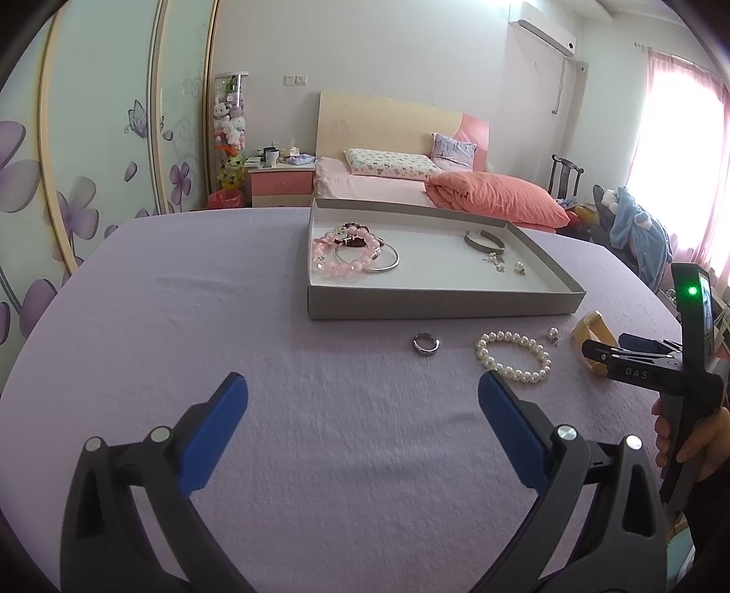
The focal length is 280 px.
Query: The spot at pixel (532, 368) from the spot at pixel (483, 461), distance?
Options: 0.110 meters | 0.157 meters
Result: 0.110 meters
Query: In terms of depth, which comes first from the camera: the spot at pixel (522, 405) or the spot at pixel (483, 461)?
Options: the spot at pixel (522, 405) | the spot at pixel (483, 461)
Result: the spot at pixel (522, 405)
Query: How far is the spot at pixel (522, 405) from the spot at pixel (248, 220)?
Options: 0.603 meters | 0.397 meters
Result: 0.397 meters
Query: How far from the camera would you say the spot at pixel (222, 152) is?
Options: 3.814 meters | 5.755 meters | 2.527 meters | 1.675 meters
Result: 1.675 meters
